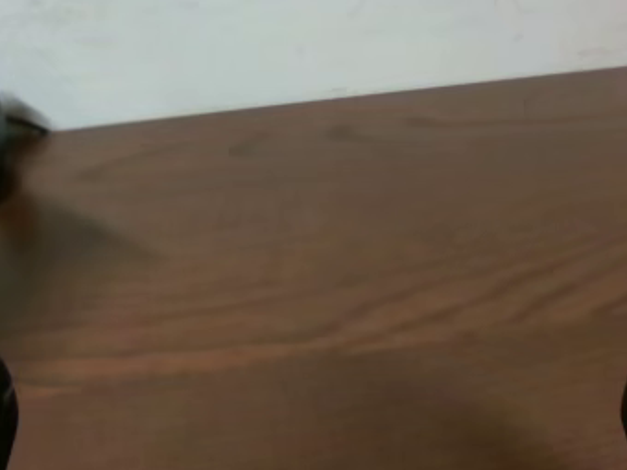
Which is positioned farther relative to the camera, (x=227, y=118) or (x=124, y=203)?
(x=227, y=118)

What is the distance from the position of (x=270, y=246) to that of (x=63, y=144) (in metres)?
0.272

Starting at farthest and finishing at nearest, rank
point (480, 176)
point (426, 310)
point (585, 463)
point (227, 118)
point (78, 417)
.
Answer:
point (227, 118)
point (480, 176)
point (426, 310)
point (78, 417)
point (585, 463)

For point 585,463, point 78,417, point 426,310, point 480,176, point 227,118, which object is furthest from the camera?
point 227,118

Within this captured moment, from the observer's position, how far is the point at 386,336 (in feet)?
1.087

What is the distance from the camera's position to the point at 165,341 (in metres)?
0.341

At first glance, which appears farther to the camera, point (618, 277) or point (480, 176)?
point (480, 176)

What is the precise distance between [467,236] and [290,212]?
12.6 centimetres

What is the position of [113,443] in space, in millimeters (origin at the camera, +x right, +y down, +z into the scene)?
(-95, 98, 289)

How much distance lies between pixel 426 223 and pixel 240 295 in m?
0.138

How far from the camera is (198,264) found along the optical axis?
0.396 m

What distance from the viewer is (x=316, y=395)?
0.304m

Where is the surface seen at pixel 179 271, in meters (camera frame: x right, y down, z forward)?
(-0.087, 0.023, 0.392)

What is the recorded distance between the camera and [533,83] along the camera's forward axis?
0.596 meters

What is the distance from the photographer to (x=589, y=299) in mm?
342

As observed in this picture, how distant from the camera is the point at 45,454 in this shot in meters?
0.286

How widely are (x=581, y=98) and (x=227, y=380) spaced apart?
1.435 ft

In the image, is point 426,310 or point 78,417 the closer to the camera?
point 78,417

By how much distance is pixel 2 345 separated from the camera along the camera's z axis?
34.8 cm

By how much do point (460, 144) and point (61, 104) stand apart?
377 mm

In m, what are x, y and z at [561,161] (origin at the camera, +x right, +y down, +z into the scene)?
(0.196, -0.058, 0.468)

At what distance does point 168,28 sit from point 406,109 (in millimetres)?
234

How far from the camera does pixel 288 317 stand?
349 millimetres
